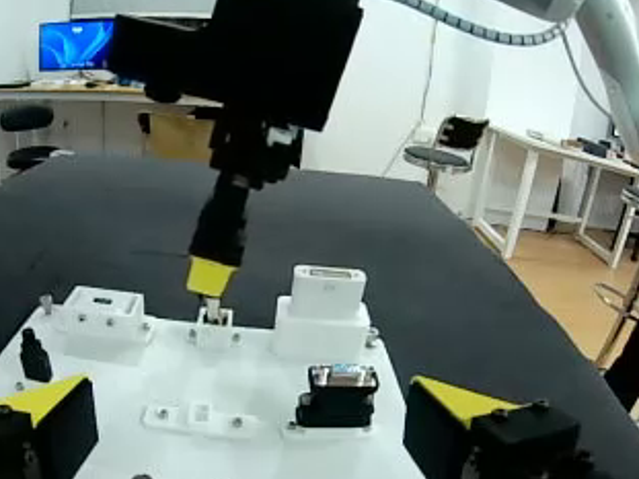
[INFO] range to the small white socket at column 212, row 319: 0.27 metres
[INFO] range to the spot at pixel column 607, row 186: 3.16 metres
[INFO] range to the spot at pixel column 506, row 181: 2.78 metres
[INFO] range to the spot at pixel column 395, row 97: 2.81 metres
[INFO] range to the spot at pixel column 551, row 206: 2.89 metres
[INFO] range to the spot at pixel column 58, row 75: 2.42 metres
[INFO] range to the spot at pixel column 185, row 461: 0.18 metres
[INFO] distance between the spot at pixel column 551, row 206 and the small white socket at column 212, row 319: 3.19 metres
